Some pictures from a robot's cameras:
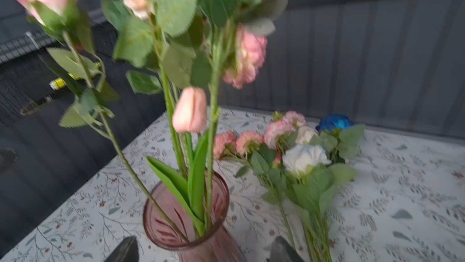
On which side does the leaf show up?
left
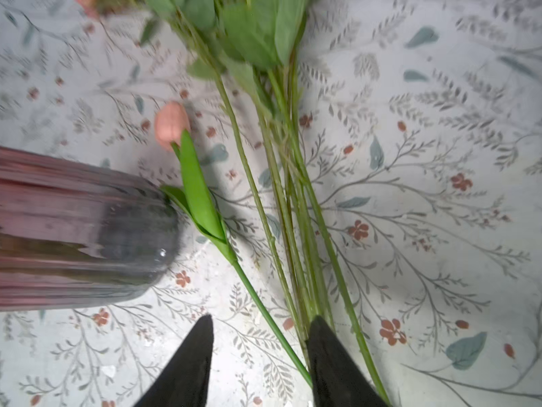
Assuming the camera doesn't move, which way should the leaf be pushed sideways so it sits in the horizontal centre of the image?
left
